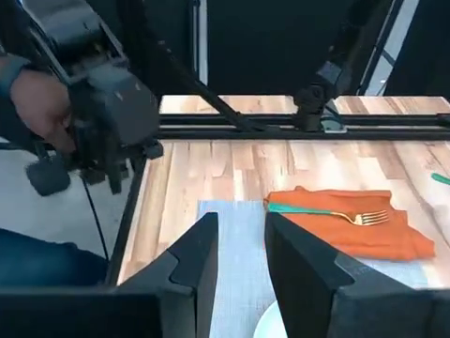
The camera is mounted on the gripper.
> What is the projected distance from the fingertips to the plate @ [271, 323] along the approach direction?
8.4 inches forward.
> What horizontal-and-vertical displacement aligns the gripper with the plate?
2.8 inches to the right and 10.9 inches down.
